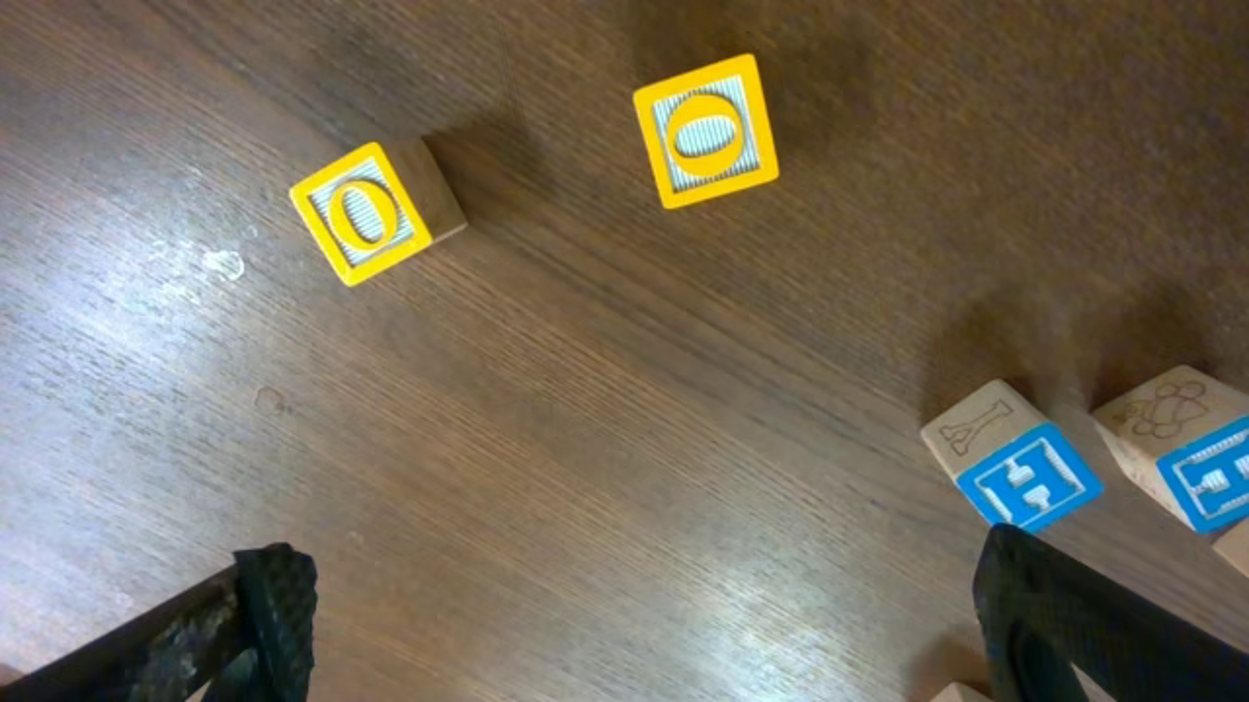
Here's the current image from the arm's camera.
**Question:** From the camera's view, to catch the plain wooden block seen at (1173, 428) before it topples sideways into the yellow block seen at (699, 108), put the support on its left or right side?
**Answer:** left

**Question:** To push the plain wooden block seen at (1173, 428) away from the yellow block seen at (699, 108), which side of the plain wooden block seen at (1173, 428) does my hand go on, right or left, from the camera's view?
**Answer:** left

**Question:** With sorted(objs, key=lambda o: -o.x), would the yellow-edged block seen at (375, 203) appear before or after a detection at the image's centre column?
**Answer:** after

